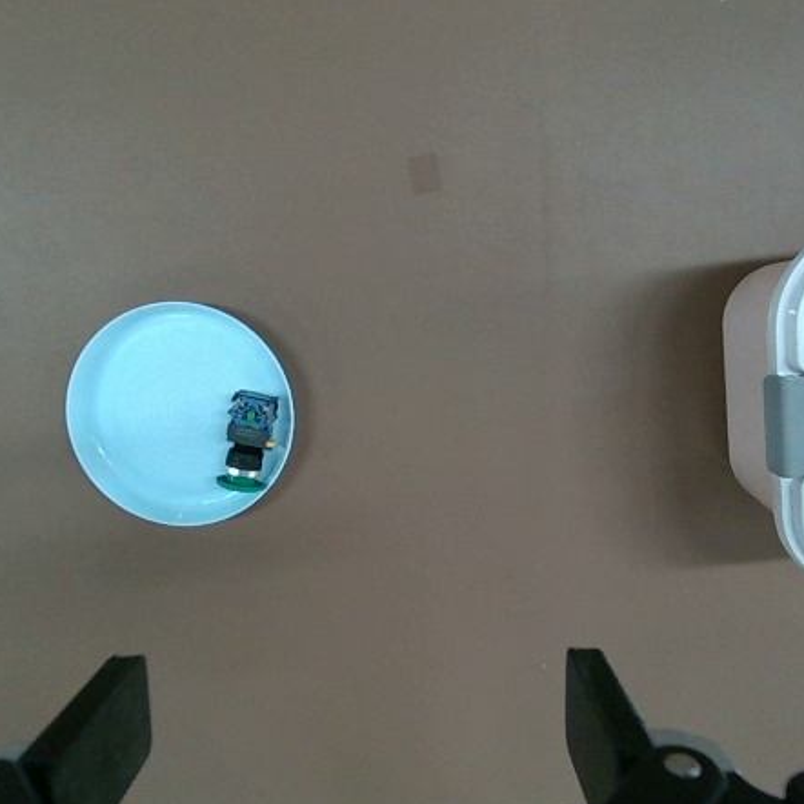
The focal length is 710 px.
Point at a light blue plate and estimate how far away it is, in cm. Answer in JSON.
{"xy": [155, 379], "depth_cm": 57.9}
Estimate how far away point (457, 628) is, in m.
0.614
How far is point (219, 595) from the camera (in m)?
0.609
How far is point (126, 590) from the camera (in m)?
0.609
